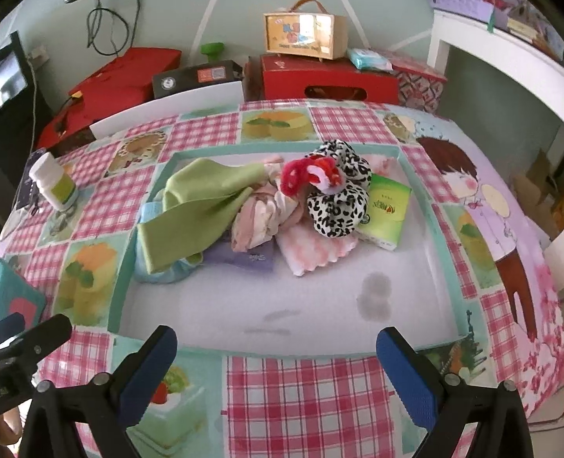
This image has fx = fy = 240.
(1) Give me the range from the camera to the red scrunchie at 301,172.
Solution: Roughly 17.8 centimetres
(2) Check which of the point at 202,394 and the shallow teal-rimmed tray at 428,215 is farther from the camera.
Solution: The shallow teal-rimmed tray at 428,215
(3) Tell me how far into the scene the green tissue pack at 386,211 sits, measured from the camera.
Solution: Roughly 20.0 centimetres
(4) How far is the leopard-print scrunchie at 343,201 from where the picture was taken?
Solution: Roughly 18.4 centimetres
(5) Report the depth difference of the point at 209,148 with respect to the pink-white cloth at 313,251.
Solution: Roughly 8.4 centimetres
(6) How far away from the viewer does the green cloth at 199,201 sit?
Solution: Roughly 17.0 centimetres
